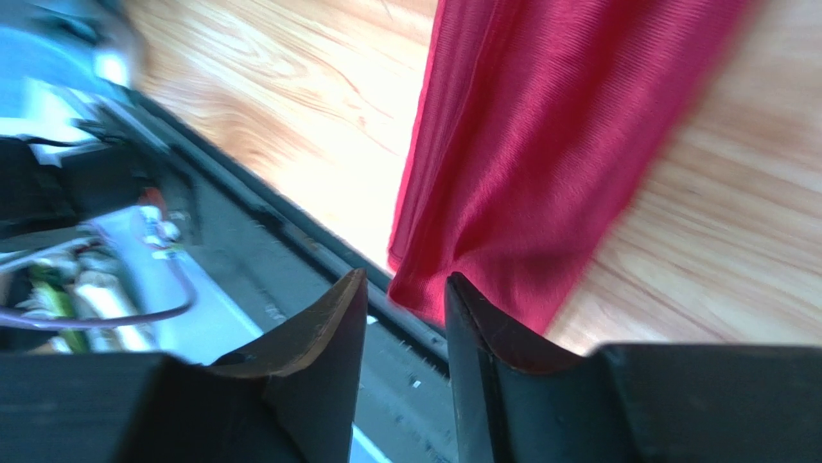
left or right of the jaws: the cloth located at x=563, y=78 Right.
Robot, how far forward along the gripper's pointing direction is the cloth from your fingertips? 31 millimeters.
